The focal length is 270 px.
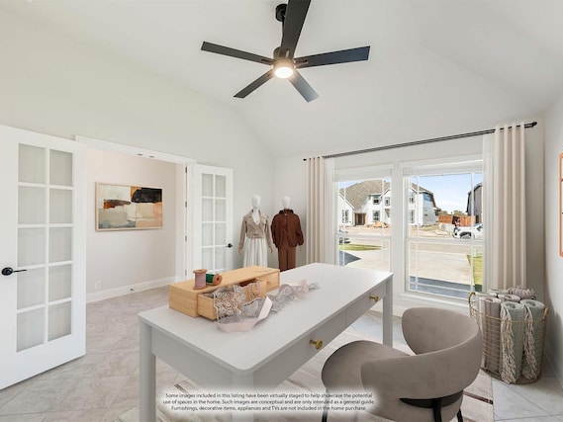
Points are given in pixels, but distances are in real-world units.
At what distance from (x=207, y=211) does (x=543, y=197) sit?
3.64 m

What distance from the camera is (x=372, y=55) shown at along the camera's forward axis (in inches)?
105

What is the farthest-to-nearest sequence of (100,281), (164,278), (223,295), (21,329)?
1. (164,278)
2. (100,281)
3. (21,329)
4. (223,295)

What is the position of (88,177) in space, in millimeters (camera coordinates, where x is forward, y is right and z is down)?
(3799, -2870, -499)

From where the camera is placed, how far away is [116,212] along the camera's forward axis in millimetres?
4089

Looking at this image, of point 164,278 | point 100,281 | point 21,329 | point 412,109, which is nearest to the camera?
point 21,329

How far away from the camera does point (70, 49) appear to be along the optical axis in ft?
7.70

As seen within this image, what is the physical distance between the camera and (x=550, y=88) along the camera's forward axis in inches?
86.6

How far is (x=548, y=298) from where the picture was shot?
248 centimetres

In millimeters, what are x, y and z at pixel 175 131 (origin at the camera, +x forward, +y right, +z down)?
(3229, -1321, -981)

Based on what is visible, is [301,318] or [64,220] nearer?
[301,318]

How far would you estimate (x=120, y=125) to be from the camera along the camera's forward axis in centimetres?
271

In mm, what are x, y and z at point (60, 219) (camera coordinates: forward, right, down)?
(2255, -1957, 78)

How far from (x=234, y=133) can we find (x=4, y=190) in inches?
106

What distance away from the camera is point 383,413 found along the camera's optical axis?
1.09 metres

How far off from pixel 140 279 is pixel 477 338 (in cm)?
456

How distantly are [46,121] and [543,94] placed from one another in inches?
167

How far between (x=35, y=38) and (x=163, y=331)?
2771mm

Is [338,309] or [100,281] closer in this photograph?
[338,309]

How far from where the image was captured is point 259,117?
156 inches

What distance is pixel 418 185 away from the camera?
342 centimetres

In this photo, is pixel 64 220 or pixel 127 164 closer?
pixel 64 220

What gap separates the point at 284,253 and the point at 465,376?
10.1 feet
